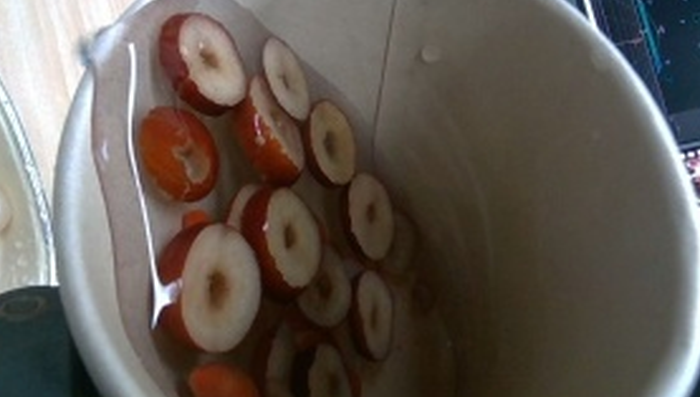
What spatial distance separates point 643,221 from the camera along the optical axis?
75mm

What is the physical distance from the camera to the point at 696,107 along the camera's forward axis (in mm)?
1501

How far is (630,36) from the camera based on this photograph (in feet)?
5.002

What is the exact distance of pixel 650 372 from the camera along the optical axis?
2.51 inches

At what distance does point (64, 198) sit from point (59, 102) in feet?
1.155

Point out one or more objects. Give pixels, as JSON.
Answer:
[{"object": "beige paper cup", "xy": [466, 193]}]

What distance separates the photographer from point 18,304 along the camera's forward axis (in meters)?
0.067

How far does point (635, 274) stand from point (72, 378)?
0.069 m

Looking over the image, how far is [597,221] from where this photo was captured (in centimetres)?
8.2

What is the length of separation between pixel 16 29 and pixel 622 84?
384mm

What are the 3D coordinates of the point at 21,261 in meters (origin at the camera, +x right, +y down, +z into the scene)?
(-0.129, 0.025, 0.205)

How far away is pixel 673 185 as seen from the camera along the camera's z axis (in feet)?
0.236

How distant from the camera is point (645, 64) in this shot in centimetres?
152.7

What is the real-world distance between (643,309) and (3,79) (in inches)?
14.77

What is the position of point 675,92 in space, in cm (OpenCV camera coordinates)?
(84.9, -28.1, 151.1)
